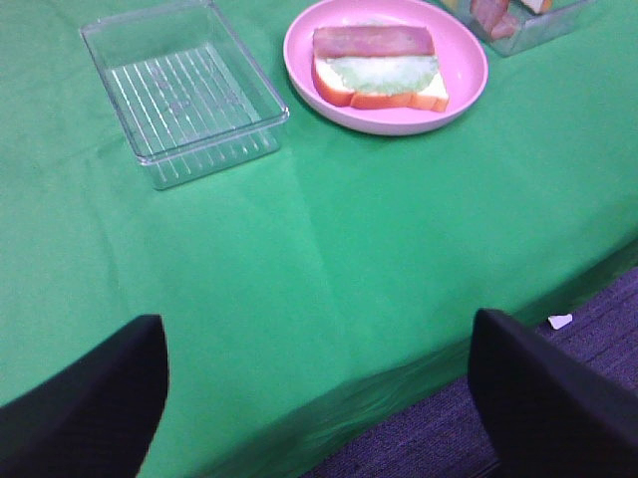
How far is the spot at pixel (330, 314) from me, looking through this camera? A rough figure will do. Tell me briefly. Answer: Close to 376 millimeters.
How far is the spot at pixel (450, 124) from me, looking through this camera? A rough figure will do. Tell me briefly. Answer: Close to 500 millimeters.
How far is the spot at pixel (551, 357) from me, looking through this camera? A rough figure will do. Tell me briefly. Answer: Close to 93 millimeters.
How far is the spot at pixel (149, 390) from me, looking through this camera? A rough figure will do. Tell me briefly. Answer: Close to 107 millimeters.
How far is the spot at pixel (206, 227) from me, looking through this camera? A rough figure will do. Tell me briefly. Answer: Close to 410 millimeters.
How far is the spot at pixel (500, 28) from me, looking through this camera? A rough figure will do. Tell me briefly. Answer: Close to 559 millimeters.
